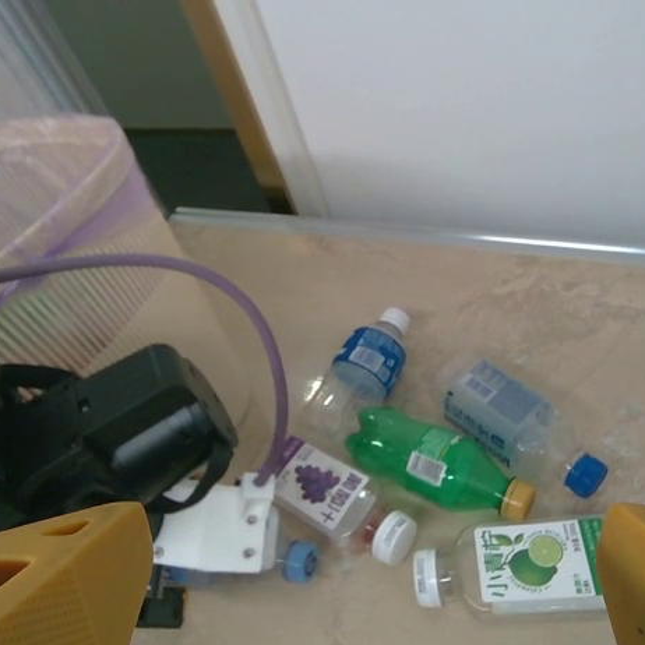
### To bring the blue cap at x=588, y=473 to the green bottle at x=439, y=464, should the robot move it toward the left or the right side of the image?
left

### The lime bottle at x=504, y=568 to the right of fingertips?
Yes

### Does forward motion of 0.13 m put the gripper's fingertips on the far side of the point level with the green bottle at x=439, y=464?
No

